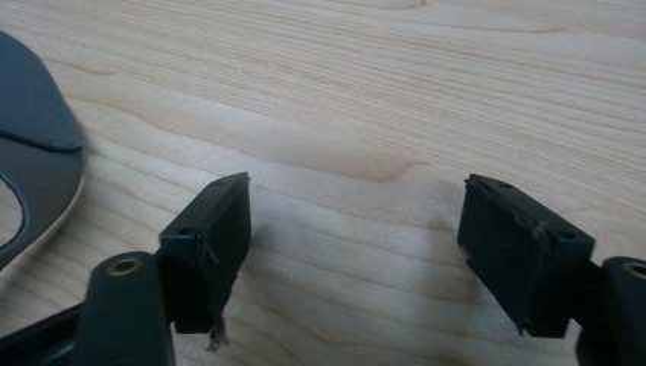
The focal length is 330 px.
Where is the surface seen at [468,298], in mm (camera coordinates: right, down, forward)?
(43, 34, 97)

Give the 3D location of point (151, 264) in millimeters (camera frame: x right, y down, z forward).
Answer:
(-32, 15, 61)

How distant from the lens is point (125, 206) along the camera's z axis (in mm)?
112

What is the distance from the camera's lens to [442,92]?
0.14 metres

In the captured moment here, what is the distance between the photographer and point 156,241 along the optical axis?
0.11 meters

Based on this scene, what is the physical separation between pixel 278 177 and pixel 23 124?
89mm

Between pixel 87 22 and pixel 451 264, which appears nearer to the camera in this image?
pixel 451 264

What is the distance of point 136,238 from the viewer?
10.6 cm

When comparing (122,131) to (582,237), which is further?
(122,131)

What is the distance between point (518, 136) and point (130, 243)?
0.14 meters

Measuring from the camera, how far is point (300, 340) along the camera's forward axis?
0.09 meters

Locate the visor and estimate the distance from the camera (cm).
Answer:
[29,166], 9.2 cm

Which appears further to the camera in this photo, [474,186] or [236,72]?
[236,72]

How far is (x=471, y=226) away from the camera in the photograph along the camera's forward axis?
86mm

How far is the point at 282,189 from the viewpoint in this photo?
115mm

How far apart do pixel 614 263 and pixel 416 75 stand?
10.3cm

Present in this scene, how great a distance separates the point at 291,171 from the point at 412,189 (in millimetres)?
43

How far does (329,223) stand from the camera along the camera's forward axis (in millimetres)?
109
